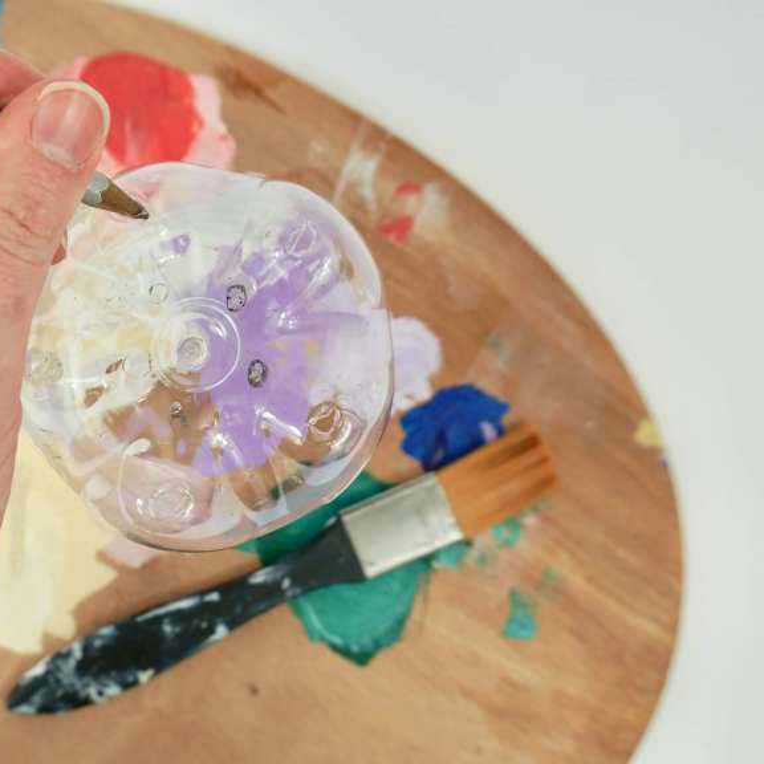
At what distance from the camera does the flat paintbrush at pixel [299, 573] appear in centimetres? -> 38.8 centimeters
What's the z-distance of the paintbrush wooden handle at pixel [178, 632] from the camera in centimetres? -> 39.2 centimeters
What's the depth of the surface at [273, 251] in this frame in centimetres? -> 35.6 centimeters
How far does the camera sit from the surface at [89, 532] in centimetres? -> 39.9 centimeters
From where this photo was taken, how far away is the surface at [65, 612] in centimetres? -> 40.0 centimeters
The surface at [380, 215] is how far from the camera in centimetres? -> 39.7 centimeters
